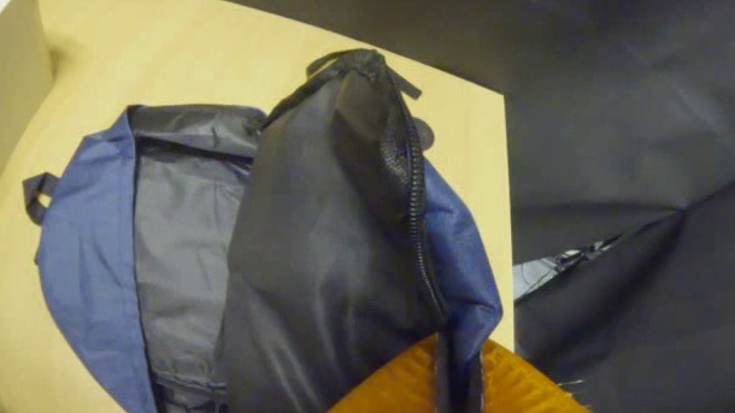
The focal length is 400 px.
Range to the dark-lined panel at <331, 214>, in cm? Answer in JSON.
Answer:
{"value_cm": 18.1}
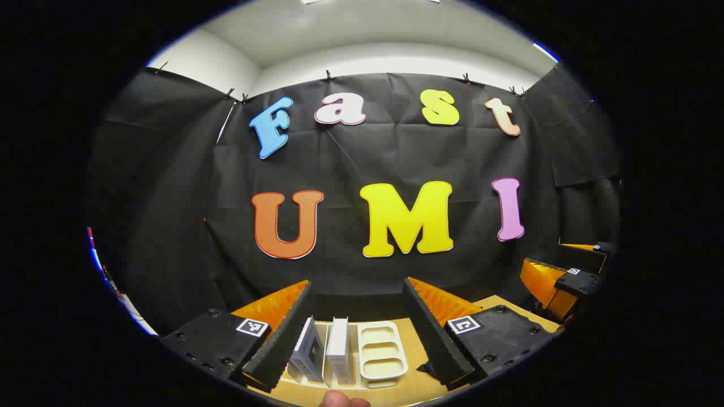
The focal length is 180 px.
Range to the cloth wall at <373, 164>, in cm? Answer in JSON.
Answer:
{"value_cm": 65.5}
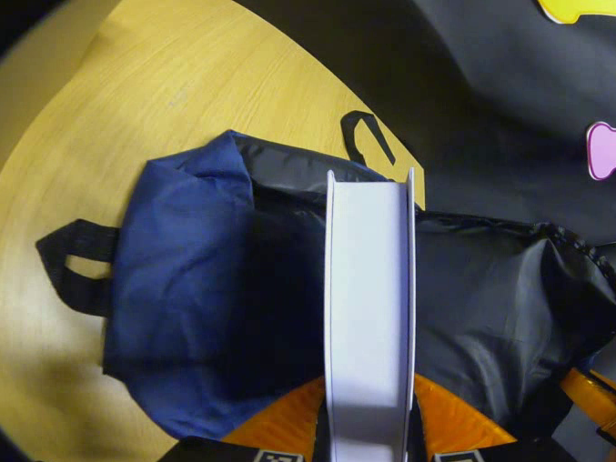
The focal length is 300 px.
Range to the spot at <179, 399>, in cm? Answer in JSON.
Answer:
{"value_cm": 15.4}
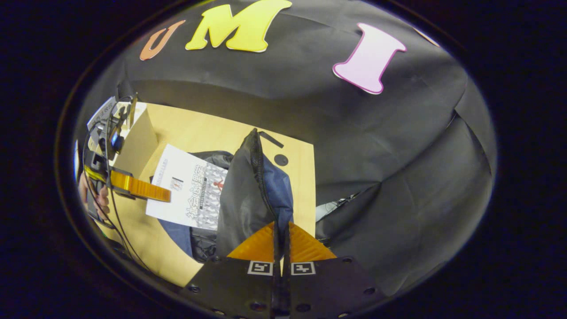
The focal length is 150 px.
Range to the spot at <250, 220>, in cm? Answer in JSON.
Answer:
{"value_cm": 15.9}
